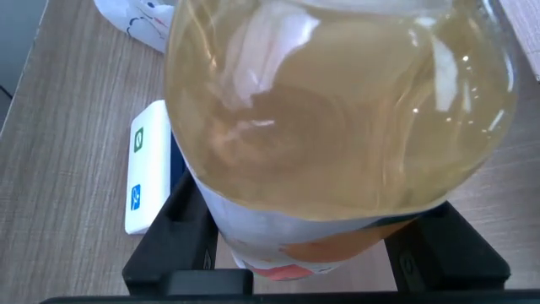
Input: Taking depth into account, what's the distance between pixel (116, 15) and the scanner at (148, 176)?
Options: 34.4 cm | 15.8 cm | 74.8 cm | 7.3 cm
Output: 15.8 cm
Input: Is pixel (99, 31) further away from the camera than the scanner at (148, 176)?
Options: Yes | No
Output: Yes
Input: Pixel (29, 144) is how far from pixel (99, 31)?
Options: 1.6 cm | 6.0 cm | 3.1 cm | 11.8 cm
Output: 11.8 cm
